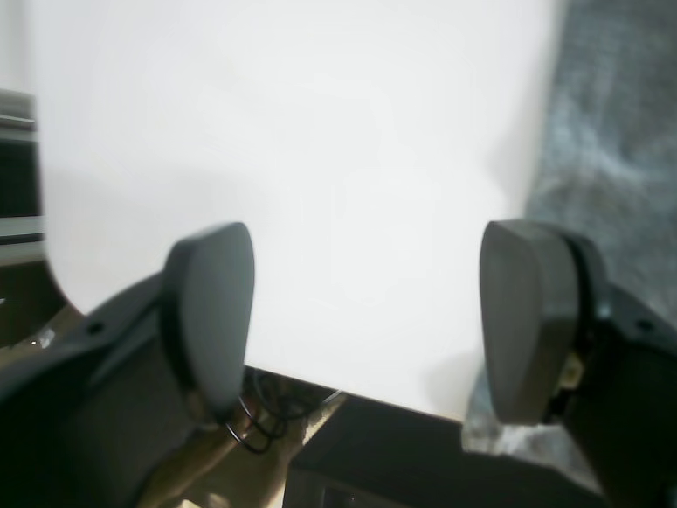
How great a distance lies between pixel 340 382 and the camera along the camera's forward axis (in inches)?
9.72

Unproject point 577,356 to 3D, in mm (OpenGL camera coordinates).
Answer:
(41, -17, -76)

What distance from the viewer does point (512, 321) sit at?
0.287 ft

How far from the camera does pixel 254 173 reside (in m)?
0.257

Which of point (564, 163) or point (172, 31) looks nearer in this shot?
point (564, 163)

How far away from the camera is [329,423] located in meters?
0.697

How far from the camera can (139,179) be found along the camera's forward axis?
293 millimetres

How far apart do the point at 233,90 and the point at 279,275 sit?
0.324 ft

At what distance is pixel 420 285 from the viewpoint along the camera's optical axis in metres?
0.222

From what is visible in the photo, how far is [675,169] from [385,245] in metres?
0.122

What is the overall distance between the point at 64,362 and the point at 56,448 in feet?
0.038

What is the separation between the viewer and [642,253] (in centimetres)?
17.6

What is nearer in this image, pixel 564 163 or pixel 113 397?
pixel 113 397

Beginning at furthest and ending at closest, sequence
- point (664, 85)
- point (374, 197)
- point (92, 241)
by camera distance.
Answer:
1. point (92, 241)
2. point (374, 197)
3. point (664, 85)

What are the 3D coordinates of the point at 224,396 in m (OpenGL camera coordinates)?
(-0.023, -0.029, -0.098)

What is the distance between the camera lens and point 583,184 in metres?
0.184

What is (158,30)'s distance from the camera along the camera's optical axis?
274mm

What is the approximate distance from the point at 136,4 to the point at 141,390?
26.6 centimetres

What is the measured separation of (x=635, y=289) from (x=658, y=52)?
8.8 cm

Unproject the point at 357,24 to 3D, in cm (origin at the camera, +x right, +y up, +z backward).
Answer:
(1.0, 10.5, -22.3)

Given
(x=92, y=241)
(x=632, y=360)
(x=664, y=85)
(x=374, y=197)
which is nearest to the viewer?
(x=632, y=360)

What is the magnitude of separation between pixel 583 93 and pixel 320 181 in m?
0.123

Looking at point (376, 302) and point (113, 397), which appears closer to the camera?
point (113, 397)
